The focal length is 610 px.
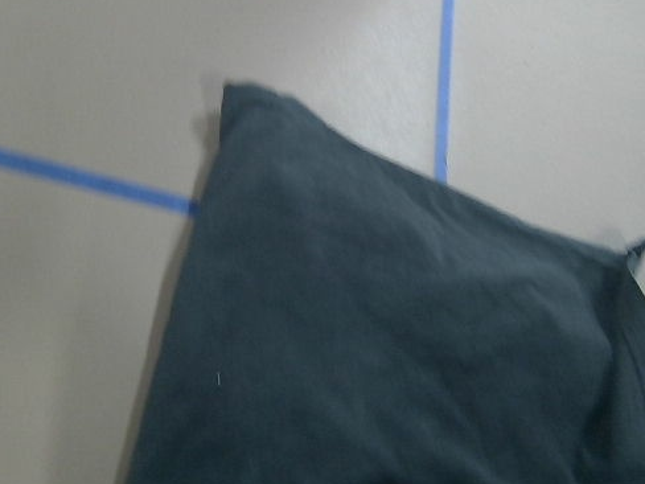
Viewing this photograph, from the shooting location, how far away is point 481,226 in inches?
16.20

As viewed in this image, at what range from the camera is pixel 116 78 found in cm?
35.4

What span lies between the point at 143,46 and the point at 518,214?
0.271 metres

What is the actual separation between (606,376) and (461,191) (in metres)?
0.158

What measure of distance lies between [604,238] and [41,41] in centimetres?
40.1

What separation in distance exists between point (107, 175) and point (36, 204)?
0.038 m

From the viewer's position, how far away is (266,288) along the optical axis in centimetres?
34.3

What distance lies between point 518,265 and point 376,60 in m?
0.172

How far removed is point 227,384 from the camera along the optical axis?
322mm

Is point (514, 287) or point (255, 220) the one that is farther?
point (514, 287)

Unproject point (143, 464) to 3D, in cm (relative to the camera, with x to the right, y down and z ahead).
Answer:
(-8.5, 10.6, 29.8)

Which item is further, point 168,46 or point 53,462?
point 168,46

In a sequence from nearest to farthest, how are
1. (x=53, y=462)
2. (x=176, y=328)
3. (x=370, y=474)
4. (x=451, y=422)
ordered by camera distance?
(x=53, y=462) < (x=176, y=328) < (x=370, y=474) < (x=451, y=422)

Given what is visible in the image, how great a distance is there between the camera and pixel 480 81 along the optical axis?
0.458 m

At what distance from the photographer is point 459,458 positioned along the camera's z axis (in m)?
0.358

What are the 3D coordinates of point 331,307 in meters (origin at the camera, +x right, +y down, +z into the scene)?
(0.005, 0.038, 0.357)

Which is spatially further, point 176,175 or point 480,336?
point 480,336

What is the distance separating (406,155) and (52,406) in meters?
0.257

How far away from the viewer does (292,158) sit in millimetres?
371

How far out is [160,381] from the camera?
31.0cm

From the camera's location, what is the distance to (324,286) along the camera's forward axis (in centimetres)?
35.8

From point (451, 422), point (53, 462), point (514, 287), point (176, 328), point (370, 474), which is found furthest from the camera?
point (514, 287)

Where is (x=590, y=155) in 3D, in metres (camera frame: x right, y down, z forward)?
(0.212, -0.069, 0.478)
